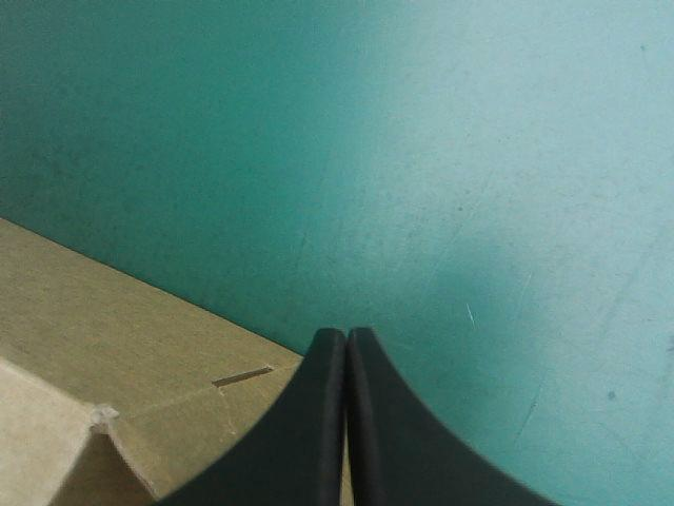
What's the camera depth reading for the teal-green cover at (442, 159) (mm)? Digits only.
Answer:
279
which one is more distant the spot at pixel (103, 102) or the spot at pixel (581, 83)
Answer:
spot at pixel (103, 102)
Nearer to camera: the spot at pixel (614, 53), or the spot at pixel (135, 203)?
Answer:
spot at pixel (614, 53)
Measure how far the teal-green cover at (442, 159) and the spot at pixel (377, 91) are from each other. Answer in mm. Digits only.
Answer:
53
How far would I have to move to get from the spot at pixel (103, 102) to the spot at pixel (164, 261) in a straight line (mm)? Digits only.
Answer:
108
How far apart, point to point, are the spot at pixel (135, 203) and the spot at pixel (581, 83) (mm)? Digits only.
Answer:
260
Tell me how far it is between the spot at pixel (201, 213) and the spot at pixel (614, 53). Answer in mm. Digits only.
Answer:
237
